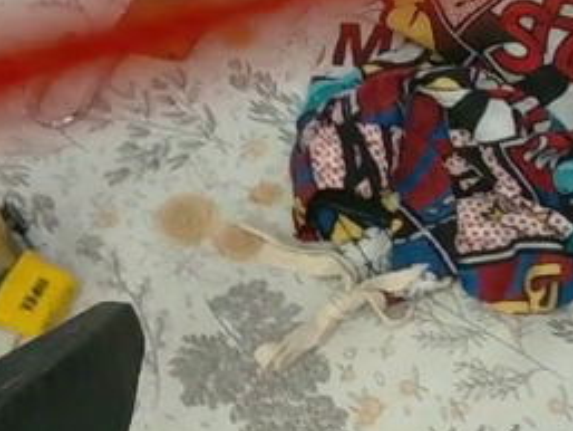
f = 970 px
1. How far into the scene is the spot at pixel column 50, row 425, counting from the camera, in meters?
About 0.118 meters.
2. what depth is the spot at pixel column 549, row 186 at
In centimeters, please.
That's 57.2 centimeters.
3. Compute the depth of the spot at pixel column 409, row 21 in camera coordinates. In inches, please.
Depth: 25.7 inches.
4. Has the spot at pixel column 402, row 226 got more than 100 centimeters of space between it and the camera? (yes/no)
no
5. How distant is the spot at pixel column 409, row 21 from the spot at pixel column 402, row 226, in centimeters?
I'd say 15.3 centimeters.
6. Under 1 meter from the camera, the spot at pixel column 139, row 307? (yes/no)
yes
